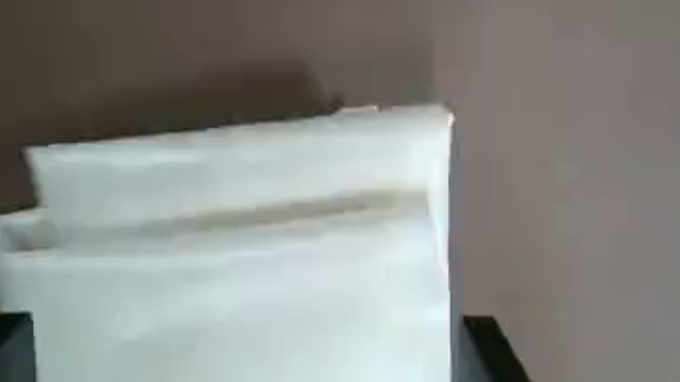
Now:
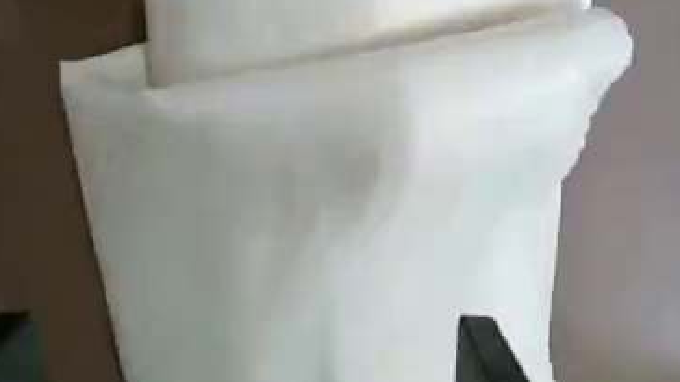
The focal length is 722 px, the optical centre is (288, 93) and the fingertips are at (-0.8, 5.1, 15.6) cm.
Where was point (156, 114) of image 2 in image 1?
[14, 269]
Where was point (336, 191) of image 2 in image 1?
[158, 330]
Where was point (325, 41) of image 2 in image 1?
[170, 216]
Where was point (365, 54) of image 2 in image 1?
[188, 235]
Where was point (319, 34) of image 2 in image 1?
[165, 211]
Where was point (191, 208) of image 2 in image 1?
[48, 328]
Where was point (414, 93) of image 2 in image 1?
[227, 267]
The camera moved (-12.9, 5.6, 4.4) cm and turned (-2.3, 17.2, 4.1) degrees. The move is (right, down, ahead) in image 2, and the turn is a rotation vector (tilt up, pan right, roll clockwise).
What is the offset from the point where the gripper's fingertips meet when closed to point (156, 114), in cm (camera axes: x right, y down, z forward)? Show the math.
In image 1: (14, 269)
Lens distortion: small
Corrected for the turn = (14, 269) rotated by (2.3, -17.2, -4.1) degrees = (-255, 298)
Shift in x = -255 - 156 = -411 px
Pixels from centre = -255 - 288 = -543 px
Depth = (focal length · move right - pixels from centre · move ahead) / shift = (722 · (-12.9) - (-543) · 4.4) / (-411) = (-9313.8 - (-2389.2)) / (-411) = -6924.6 / (-411) = 16.8 cm
Right of the camera = (x - centre x) · depth / focal length = (156 - 288) · 16.8 / 722 = -3.1 cm
Down from the camera = (y - centre y) · depth / focal length = (114 - 93) · 16.8 / 722 = 0.5 cm
From the fingertips = (right, down, depth) - fingertips = (-3.1, 0.5, 16.8) - (-0.8, 5.1, 15.6) = (-2.3, -4.6, 1.2) cm
Would the fingertips close on that exact spot? no
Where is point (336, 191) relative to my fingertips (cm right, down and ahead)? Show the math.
In image 1: (158, 330)
Lens distortion: small
Corrected for the turn = (158, 330) rotated by (2.3, -17.2, -4.1) degrees = (-64, 338)
Shift in x = -64 - 336 = -400 px
Pixels from centre = -64 - 288 = -352 px
Depth = (focal length · move right - pixels from centre · move ahead) / shift = (722 · (-12.9) - (-352) · 4.4) / (-400) = (-9313.8 - (-1548.8)) / (-400) = -7765 / (-400) = 19.4 cm
Right of the camera = (x - centre x) · depth / focal length = (336 - 288) · 19.4 / 722 = 1.3 cm
Down from the camera = (y - centre y) · depth / focal length = (191 - 93) · 19.4 / 722 = 2.6 cm
From the fingertips = (right, down, depth) - fingertips = (1.3, 2.6, 19.4) - (-0.8, 5.1, 15.6) = (2.1, -2.5, 3.8) cm
Would the fingertips close on that exact spot? no
